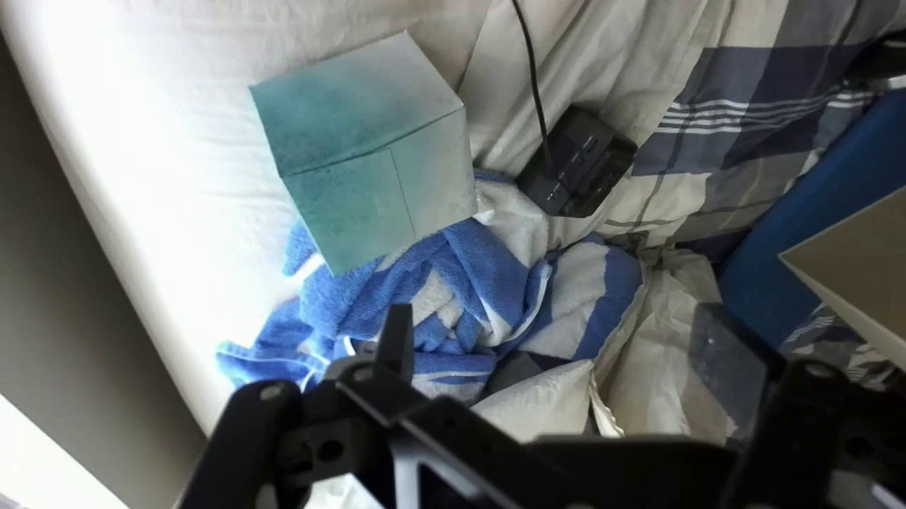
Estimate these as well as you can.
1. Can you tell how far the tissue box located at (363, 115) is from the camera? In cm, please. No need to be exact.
Close to 33cm.
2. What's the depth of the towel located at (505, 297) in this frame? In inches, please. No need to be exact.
I'd estimate 23in.
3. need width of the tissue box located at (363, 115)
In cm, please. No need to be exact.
It's about 12cm across.
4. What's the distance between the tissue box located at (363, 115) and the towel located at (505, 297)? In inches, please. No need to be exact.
It's about 12in.
